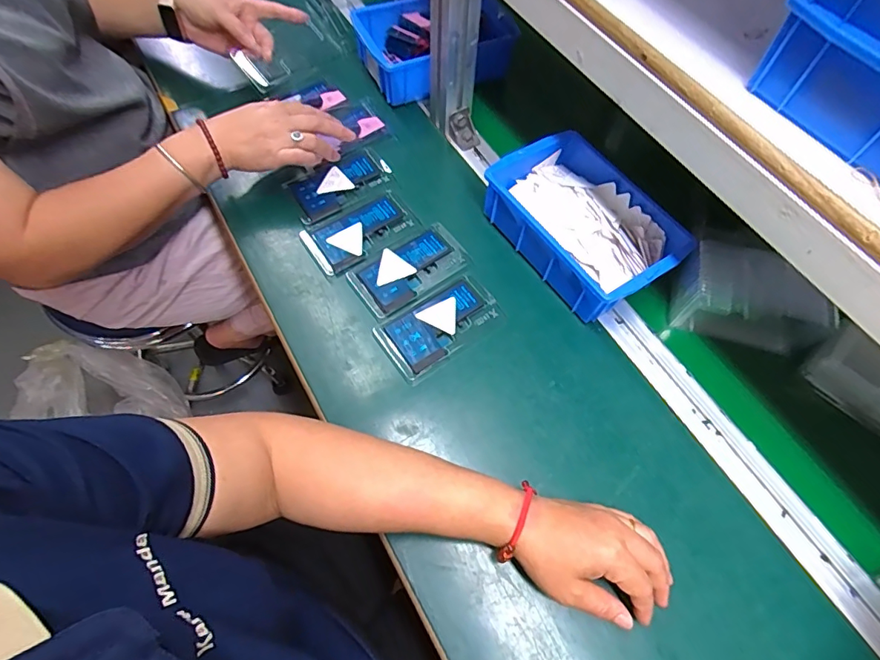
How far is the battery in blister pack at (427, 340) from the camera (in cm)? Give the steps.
Opposite edges: (390, 359), (486, 289)
Physical size ≈ 12.3 cm
Size in the image = sqrt((486 - 390)^2 + (359 - 289)^2) = 119 px
Focal length ≈ 480 px
Distance = focal length * physical size / size in the image = 480 * 12.3 / 119 = 49.6 cm
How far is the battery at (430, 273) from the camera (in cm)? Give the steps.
Opposite edges: (362, 299), (458, 243)
Physical size ≈ 12.3 cm
Size in the image = sqrt((458 - 362)^2 + (299 - 243)^2) = 111 px
Distance = focal length * physical size / size in the image = 480 * 12.3 / 111 = 53.2 cm
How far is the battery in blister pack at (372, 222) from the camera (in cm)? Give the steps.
Opposite edges: (313, 258), (400, 205)
Physical size ≈ 11.6 cm
Size in the image = sqrt((400 - 313)^2 + (258 - 205)^2) = 102 px
Distance = focal length * physical size / size in the image = 480 * 11.6 / 102 = 54.6 cm
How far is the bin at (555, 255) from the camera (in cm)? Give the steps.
Opposite edges: (516, 149), (643, 287)
Physical size ≈ 20.4 cm
Size in the image = sqrt((643 - 516)^2 + (287 - 149)^2) = 188 px
Distance = focal length * physical size / size in the image = 480 * 20.4 / 188 = 52.1 cm
